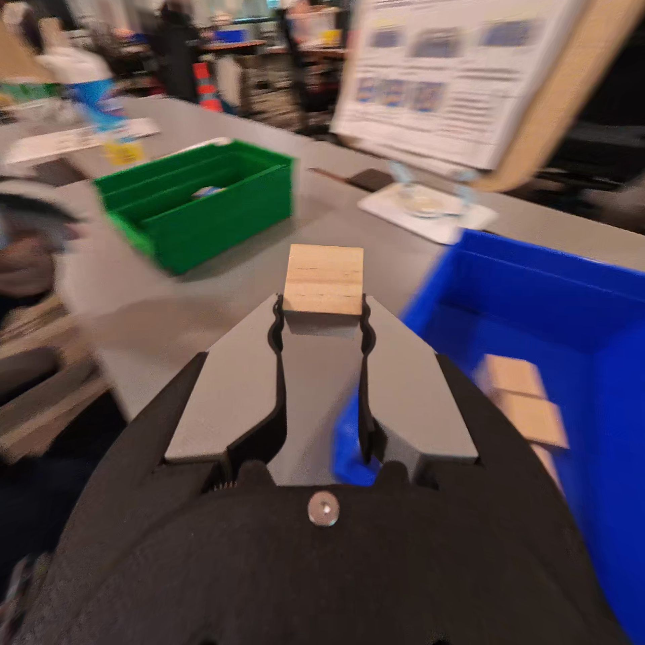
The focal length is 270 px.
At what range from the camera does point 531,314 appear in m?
0.332

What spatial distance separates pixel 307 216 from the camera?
55.6 cm

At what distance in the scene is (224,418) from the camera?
70mm

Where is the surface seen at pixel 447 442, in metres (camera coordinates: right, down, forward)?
(0.030, 0.029, 0.065)

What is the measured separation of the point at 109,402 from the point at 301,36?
368.9 centimetres

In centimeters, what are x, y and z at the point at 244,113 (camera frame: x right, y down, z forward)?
(-117.7, -314.2, 406.0)

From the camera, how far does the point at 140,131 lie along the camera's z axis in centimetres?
100.1

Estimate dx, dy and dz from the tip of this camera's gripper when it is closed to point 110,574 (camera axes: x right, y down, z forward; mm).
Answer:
(-32, 53, -111)

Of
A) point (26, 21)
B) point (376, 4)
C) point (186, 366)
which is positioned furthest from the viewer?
point (26, 21)

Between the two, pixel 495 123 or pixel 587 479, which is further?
pixel 495 123

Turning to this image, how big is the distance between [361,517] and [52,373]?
0.573m

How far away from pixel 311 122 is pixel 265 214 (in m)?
3.859

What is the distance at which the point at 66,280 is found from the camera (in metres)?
0.447

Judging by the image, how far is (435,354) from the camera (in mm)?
93

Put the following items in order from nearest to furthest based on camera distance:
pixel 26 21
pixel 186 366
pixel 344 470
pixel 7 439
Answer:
1. pixel 186 366
2. pixel 344 470
3. pixel 7 439
4. pixel 26 21

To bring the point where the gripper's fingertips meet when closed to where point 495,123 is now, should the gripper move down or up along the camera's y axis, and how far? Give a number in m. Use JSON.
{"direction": "up", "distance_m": 0.228}

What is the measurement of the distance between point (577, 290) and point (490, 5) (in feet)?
1.093

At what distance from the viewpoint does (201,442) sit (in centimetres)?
6.5

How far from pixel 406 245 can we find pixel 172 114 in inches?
50.74

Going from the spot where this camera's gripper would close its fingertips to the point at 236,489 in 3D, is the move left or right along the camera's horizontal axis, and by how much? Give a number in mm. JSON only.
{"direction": "left", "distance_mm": 16}

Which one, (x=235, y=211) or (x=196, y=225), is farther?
(x=235, y=211)

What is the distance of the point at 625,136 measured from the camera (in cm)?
129.4

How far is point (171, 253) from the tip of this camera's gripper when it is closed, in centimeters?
35.8

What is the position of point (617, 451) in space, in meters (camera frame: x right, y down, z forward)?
(0.254, 0.111, 0.232)

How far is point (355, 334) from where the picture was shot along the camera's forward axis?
351mm

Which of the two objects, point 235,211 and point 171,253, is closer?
point 171,253

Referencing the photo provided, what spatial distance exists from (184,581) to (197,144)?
3.666ft
